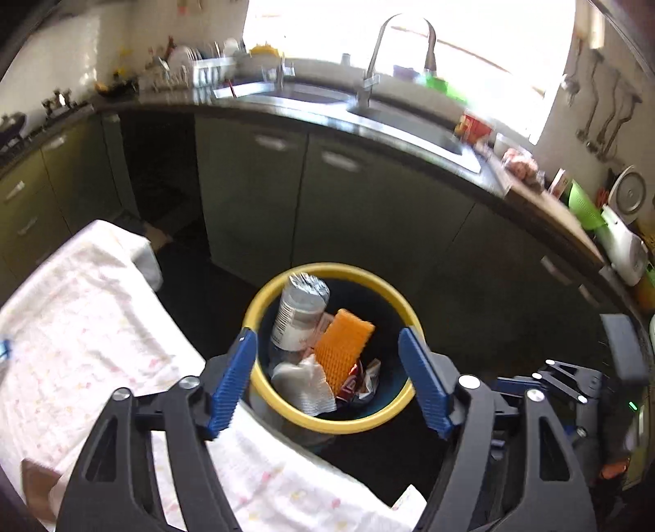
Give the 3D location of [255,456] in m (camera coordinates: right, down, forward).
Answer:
(-0.056, 0.149, 0.156)

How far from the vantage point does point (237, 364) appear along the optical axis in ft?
0.290

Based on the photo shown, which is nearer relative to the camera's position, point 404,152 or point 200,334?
point 404,152

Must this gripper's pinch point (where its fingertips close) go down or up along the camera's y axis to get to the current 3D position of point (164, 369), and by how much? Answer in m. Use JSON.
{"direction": "down", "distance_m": 0.057}

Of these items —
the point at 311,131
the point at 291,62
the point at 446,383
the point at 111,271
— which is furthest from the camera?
the point at 291,62

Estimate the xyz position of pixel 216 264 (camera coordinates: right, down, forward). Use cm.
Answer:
(-50.4, -2.3, 109.9)

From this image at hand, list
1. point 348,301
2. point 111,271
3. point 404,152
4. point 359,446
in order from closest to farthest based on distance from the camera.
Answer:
point 111,271
point 348,301
point 404,152
point 359,446

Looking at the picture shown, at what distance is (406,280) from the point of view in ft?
2.235

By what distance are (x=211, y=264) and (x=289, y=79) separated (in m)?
0.918

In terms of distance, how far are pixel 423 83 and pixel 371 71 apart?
234mm

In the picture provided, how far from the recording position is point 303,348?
13.11 inches

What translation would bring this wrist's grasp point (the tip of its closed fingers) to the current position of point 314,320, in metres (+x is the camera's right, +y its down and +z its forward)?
(-0.013, 0.030, 0.188)

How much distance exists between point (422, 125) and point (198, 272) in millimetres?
1107

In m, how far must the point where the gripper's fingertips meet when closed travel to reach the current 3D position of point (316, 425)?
0.153

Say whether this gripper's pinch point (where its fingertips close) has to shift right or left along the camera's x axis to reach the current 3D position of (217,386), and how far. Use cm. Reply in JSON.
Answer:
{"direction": "left", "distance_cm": 3.5}

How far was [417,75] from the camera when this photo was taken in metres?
0.710

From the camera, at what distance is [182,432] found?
0.049m

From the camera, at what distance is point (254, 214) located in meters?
0.759

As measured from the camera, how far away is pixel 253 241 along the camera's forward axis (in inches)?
33.49

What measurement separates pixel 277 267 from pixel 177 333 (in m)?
0.667

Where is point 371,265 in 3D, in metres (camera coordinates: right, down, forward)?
(0.131, -0.013, 0.697)

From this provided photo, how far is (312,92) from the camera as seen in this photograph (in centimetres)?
78.8

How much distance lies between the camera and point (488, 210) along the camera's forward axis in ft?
1.478

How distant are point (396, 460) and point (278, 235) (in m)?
0.881

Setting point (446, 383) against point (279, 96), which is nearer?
point (446, 383)

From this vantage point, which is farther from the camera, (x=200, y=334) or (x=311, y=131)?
(x=200, y=334)

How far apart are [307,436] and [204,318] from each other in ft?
2.288
